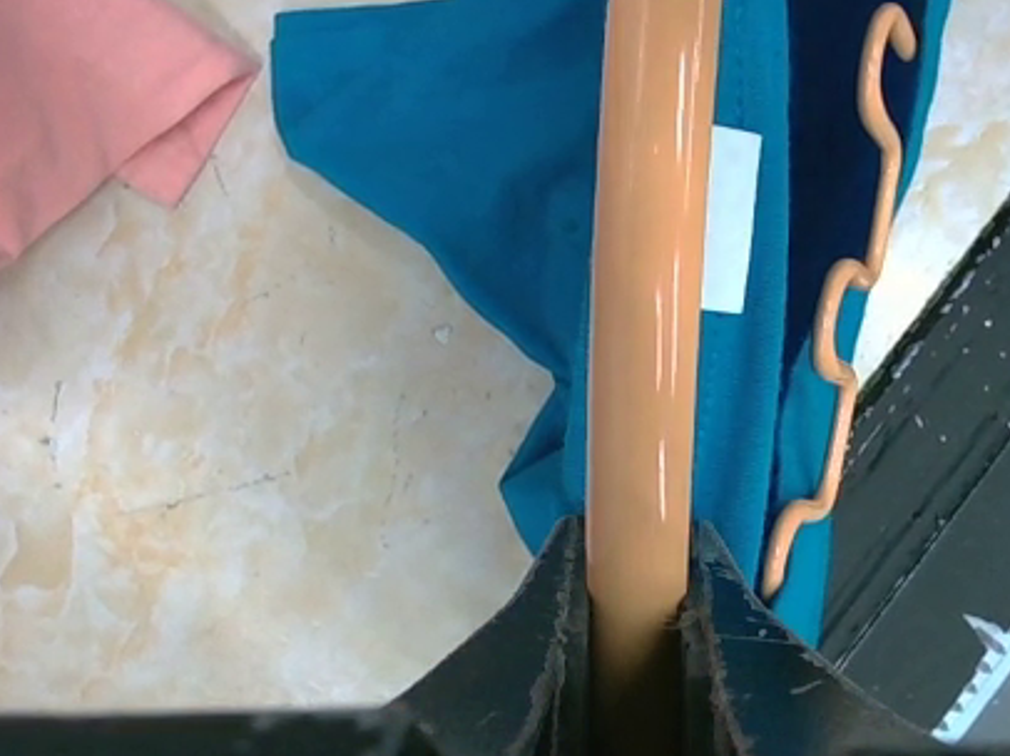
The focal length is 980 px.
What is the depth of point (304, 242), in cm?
43.2
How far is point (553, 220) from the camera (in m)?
0.425
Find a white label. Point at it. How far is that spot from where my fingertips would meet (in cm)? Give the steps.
Where the fingertips would meet: at (643, 547), depth ≈ 14.9 cm
White label: at (737, 147), depth ≈ 13.1 cm
Ahead = object depth − fingertip depth = 13.1 − 14.9 = -1.8 cm
Right of the fingertips ≈ 1.3 cm
Down from the fingertips ≈ -5.6 cm
Distance = √(ahead² + right² + down²) = √((-1.8)² + 1.3² + (-5.6)²) = 6.0 cm
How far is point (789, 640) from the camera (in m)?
0.098
